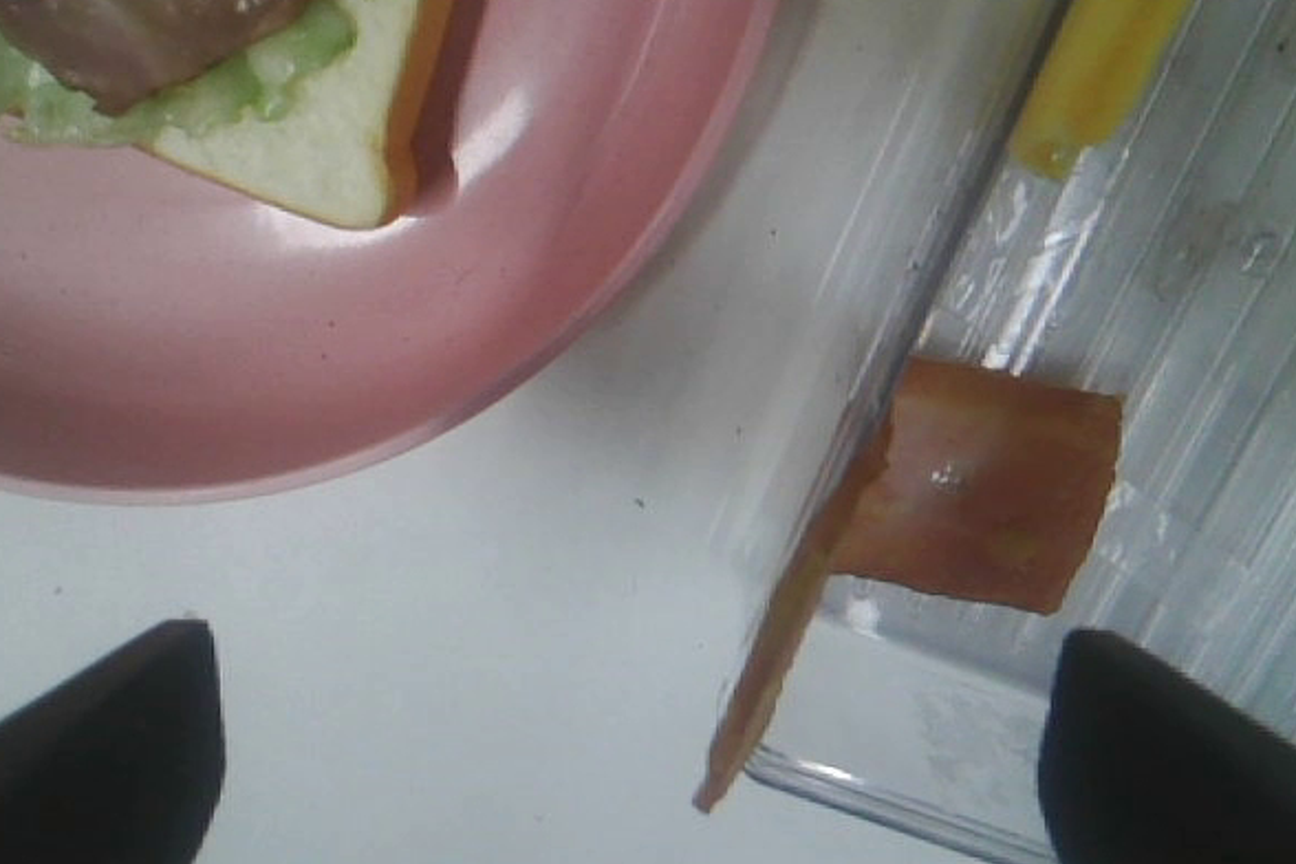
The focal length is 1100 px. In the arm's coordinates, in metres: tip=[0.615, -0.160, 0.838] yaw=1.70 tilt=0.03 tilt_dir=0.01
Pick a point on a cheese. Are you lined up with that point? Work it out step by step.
Cheese: at (1114, 45)
Going straight down, the gripper lands at: (632, 401)
Error right in the image ~ 0.051 m
Error up in the image ~ 0.067 m
Image right, in the arm's axes = (cos(yaw), sin(yaw)) = (cos(1.70), sin(1.70)) = (-0.129, 0.992)
Image up, in the arm's axes = (-sin(yaw), cos(yaw)) = (-0.992, -0.129)
Move = error right * image right + error up * image up = 0.051 * (-0.129, 0.992) + 0.067 * (-0.992, -0.129) = (-0.073, 0.042) m
Goal = tip + move = (0.615, -0.160) + (-0.073, 0.042) = (0.542, -0.118) m
Distance to move = sqrt((-0.073)**2 + 0.042**2) = 0.084 m
Lined up (within 0.02 m)? 0.084 >= 0.02, so no
